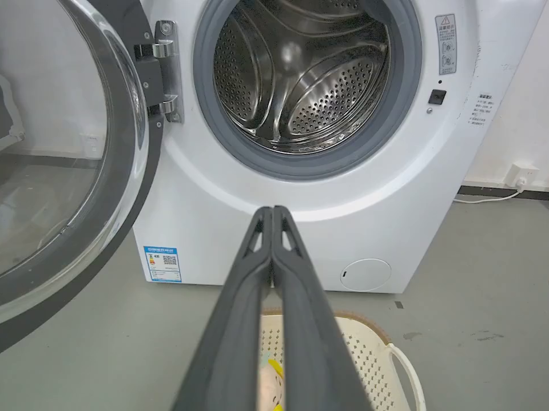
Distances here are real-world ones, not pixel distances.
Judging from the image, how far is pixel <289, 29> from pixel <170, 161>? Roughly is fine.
Close to 47 cm.

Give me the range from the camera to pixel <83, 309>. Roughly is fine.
Roughly 60 cm.

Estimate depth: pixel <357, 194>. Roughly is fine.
Close to 52 cm.

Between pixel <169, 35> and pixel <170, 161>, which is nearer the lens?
It looks like pixel <169, 35> is nearer.

